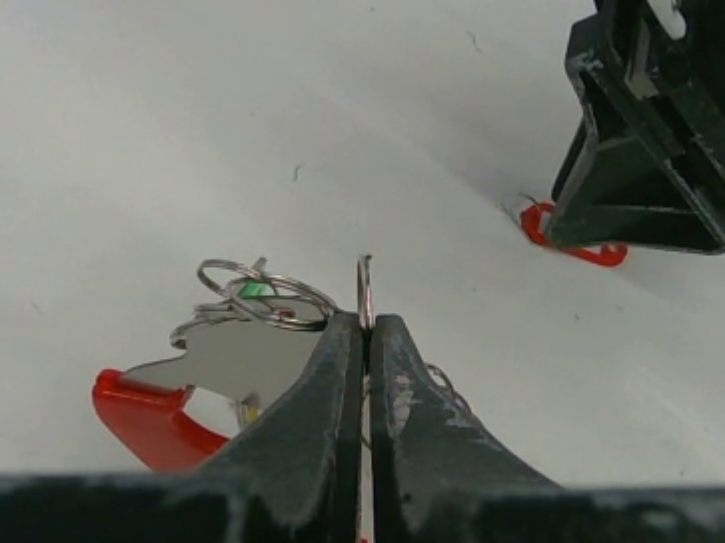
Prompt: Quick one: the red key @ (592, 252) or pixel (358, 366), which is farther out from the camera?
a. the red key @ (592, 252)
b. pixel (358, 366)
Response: a. the red key @ (592, 252)

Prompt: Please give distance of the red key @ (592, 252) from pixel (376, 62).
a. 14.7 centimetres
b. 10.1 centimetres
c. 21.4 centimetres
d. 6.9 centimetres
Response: a. 14.7 centimetres

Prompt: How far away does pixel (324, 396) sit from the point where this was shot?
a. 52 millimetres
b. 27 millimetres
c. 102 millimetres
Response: c. 102 millimetres

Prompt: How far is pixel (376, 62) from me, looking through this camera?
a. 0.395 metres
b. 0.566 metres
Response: a. 0.395 metres

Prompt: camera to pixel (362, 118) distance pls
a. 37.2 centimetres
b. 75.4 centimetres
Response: a. 37.2 centimetres

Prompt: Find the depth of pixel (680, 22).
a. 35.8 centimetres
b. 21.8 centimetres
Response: b. 21.8 centimetres

